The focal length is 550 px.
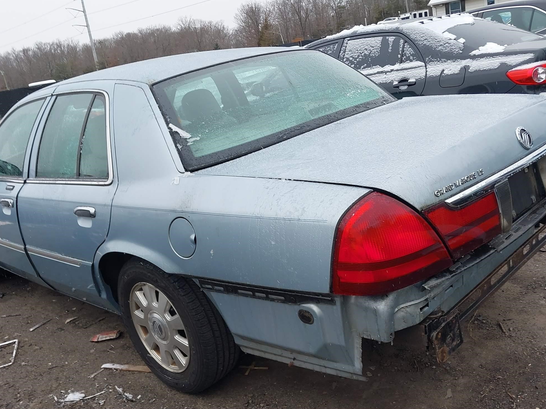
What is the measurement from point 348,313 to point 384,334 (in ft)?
0.47

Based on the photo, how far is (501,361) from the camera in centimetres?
279

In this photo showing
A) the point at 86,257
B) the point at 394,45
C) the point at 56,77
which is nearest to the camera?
the point at 86,257

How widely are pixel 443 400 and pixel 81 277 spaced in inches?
81.8

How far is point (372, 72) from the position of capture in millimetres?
6111

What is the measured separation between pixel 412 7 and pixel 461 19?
7562cm

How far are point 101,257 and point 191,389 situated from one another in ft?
2.78

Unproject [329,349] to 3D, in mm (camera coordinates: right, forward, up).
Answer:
(216, 2120, -558)

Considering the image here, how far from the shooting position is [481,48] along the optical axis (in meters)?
5.44

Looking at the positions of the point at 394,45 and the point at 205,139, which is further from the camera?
the point at 394,45

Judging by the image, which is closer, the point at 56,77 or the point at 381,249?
the point at 381,249

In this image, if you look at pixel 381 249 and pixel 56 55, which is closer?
pixel 381 249

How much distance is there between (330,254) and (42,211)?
2131 millimetres

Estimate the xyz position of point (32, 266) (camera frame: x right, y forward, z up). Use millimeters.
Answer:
(-1677, 3748, -436)

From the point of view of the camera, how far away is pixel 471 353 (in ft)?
9.48

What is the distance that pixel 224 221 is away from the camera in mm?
2220

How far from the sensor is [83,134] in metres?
3.13

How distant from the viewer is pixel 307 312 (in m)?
2.11

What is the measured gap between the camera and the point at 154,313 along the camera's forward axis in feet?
9.24

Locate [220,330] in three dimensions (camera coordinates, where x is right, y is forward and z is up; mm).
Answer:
(-246, 2576, -596)

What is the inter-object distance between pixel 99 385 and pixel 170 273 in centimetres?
111

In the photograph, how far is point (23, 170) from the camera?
11.9 ft

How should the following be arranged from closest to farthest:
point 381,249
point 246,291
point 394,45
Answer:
point 381,249
point 246,291
point 394,45
